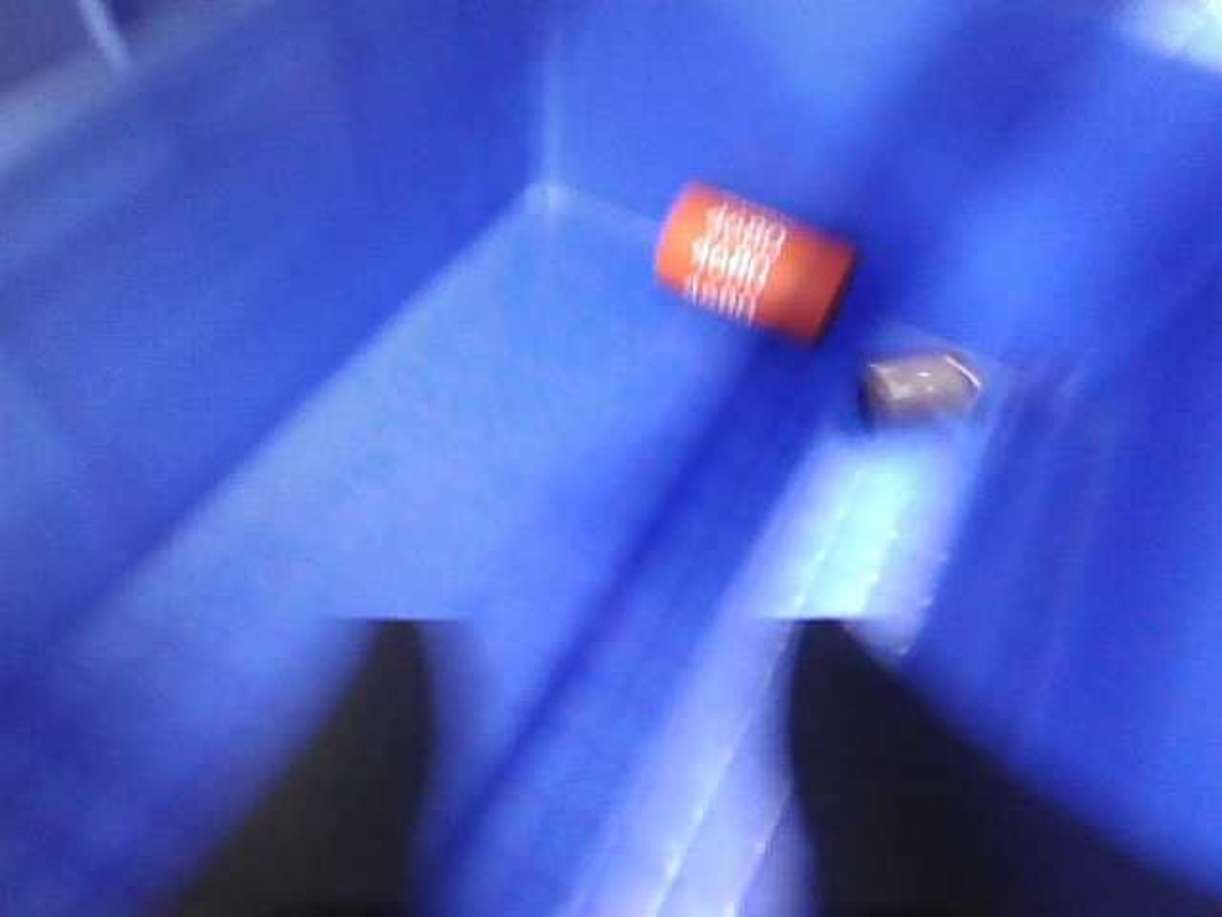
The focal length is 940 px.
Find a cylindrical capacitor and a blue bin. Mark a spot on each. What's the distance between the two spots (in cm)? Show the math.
Cylindrical capacitor: pixel (757, 258), depth ≈ 41.5 cm
Blue bin: pixel (289, 346), depth ≈ 33.4 cm
Offset in the image plane ≈ 18.3 cm
Depth offset = 41.5 − 33.4 = 8.1 cm
Straight-line distance = √(offset in the image plane² + depth offset²) = √(18.3² + 8.1²) = 20.0 cm
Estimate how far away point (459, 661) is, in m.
0.333
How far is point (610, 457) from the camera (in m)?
0.388
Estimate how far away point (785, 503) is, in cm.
38.7
